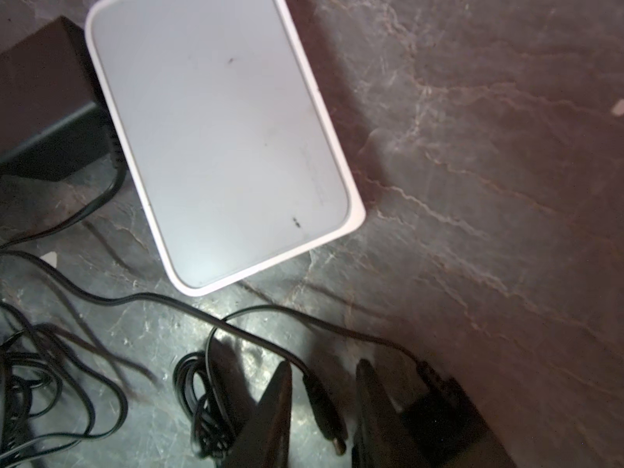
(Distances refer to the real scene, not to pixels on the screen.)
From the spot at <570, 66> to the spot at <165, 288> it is 17.9cm.
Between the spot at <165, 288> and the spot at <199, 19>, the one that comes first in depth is the spot at <199, 19>.
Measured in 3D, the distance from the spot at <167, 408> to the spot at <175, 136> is 10.6cm.
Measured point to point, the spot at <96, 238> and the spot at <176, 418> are 8.2cm apart.
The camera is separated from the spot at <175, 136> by 9.0cm.
